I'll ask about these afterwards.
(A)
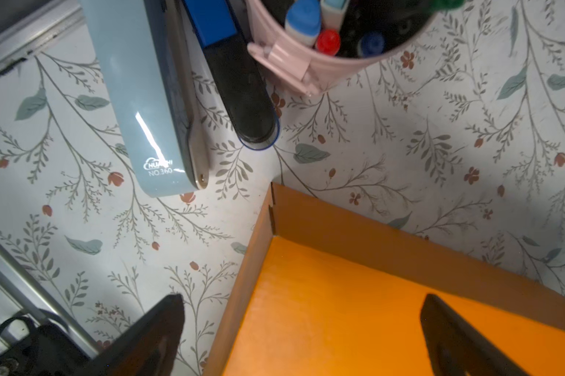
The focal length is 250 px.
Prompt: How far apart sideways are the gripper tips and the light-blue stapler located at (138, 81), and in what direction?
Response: 3.7in left

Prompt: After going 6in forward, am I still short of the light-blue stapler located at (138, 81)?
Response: No

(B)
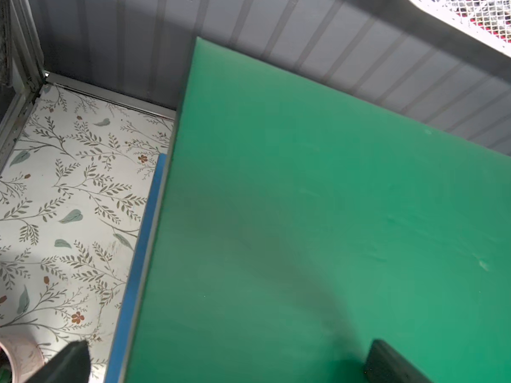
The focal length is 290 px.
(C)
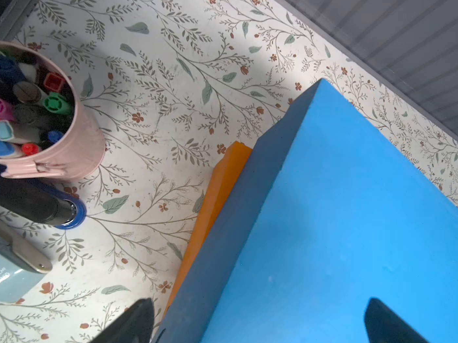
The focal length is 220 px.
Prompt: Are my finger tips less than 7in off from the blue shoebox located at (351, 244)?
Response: Yes

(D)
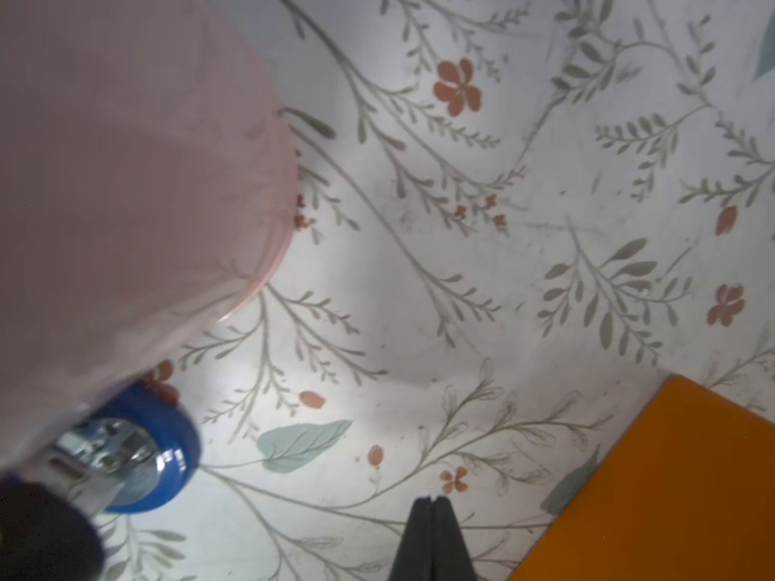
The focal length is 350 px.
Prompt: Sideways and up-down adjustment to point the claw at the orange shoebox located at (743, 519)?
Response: 3.6in right and 0.3in down

